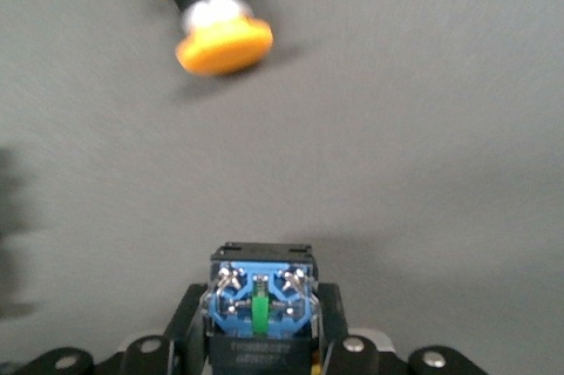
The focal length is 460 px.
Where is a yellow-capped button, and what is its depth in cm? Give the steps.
Pixel: (224, 48)
Endpoints: (179, 60), (271, 34)
Span in the image = √((271 - 179)² + (60 - 34)²) = 96 px
Physical span ≈ 3.7 cm
Depth = focal length × physical span / span in the image = 460 × 3.7 / 96 = 17.7 cm
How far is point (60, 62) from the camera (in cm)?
20.0
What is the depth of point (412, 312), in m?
0.196
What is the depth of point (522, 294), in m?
0.195
